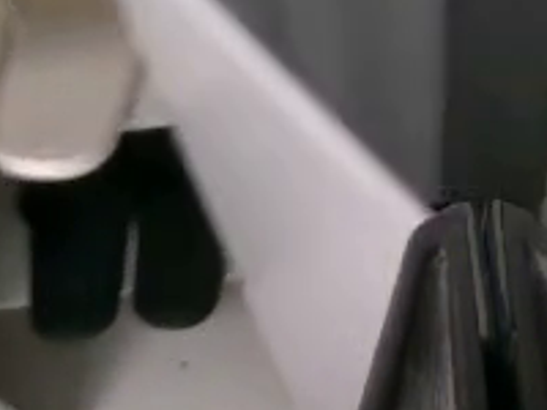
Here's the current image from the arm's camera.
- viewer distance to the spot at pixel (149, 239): 0.786 m.
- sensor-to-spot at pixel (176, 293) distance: 0.759 m.
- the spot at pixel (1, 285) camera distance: 0.810 m.
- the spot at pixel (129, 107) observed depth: 0.579 m.
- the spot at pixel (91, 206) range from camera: 0.813 m.
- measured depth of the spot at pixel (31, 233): 0.817 m.
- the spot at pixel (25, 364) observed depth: 1.030 m.
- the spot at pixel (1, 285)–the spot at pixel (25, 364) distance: 0.248 m.
